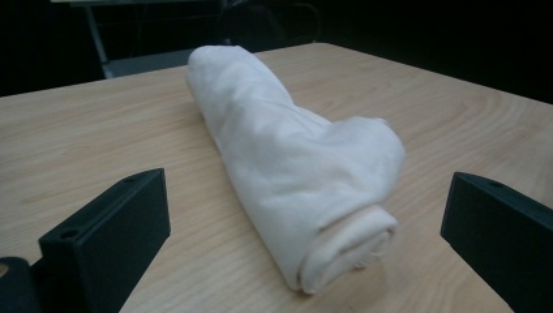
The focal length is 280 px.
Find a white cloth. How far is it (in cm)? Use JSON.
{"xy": [313, 167], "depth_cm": 14.9}
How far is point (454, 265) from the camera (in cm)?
15.9
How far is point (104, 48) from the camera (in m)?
1.51
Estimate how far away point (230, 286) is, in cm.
14.7
